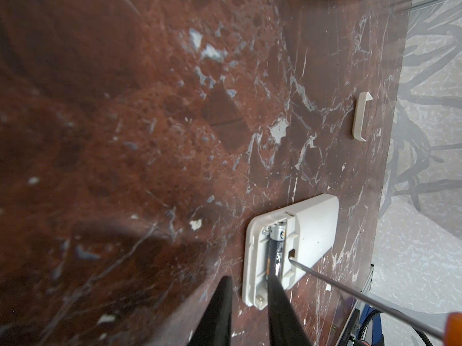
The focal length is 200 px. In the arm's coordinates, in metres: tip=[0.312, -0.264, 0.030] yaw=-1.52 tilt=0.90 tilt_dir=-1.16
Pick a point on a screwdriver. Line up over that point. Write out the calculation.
Screwdriver: at (460, 330)
Spot straight below the gripper: (219, 270)
Gap right in the image: about 0.021 m
Gap up in the image: about 0.010 m (measured in the arm's xy plane; from this camera angle, the point appears below the landing spot)
Image right, in the arm's axes = (cos(yaw), sin(yaw)) = (cos(-1.52), sin(-1.52)) = (0.051, -0.999)
Image up, in the arm's axes = (-sin(yaw), cos(yaw)) = (0.999, 0.051)
Move = gap right * image right + gap up * image up = 0.021 * (0.051, -0.999) + 0.010 * (0.999, 0.051) = (0.011, -0.020) m
Target = tip + move = (0.312, -0.264) + (0.011, -0.020) = (0.323, -0.284) m
Distance to move = sqrt(0.011^2 + (-0.020)^2) = 0.023 m
Lined up before the move (within 0.02 m)? 0.023 >= 0.02, so no
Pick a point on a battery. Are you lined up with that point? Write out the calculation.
Battery: at (275, 246)
Spot straight below the gripper: (219, 270)
Gap right in the image: about 0.034 m
Gap up in the image: about 0.004 m
Image right, in the arm's axes = (cos(yaw), sin(yaw)) = (cos(-1.52), sin(-1.52)) = (0.051, -0.999)
Image up, in the arm's axes = (-sin(yaw), cos(yaw)) = (0.999, 0.051)
Move = gap right * image right + gap up * image up = 0.034 * (0.051, -0.999) + 0.004 * (0.999, 0.051) = (0.006, -0.034) m
Target = tip + move = (0.312, -0.264) + (0.006, -0.034) = (0.318, -0.298) m
Distance to move = sqrt(0.006^2 + (-0.034)^2) = 0.035 m
Lined up (within 0.02 m)? 0.035 >= 0.02, so no
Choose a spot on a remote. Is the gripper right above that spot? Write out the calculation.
Remote: at (313, 231)
Spot straight below the gripper: (219, 270)
Gap right in the image: about 0.080 m
Gap up in the image: about -0.002 m
Image right, in the arm's axes = (cos(yaw), sin(yaw)) = (cos(-1.52), sin(-1.52)) = (0.051, -0.999)
Image up, in the arm's axes = (-sin(yaw), cos(yaw)) = (0.999, 0.051)
Move = gap right * image right + gap up * image up = 0.080 * (0.051, -0.999) + (-0.002) * (0.999, 0.051) = (0.002, -0.080) m
Target = tip + move = (0.312, -0.264) + (0.002, -0.080) = (0.314, -0.344) m
Distance to move = sqrt(0.002^2 + (-0.080)^2) = 0.080 m
Lined up (within 0.02 m)? 0.080 >= 0.02, so no
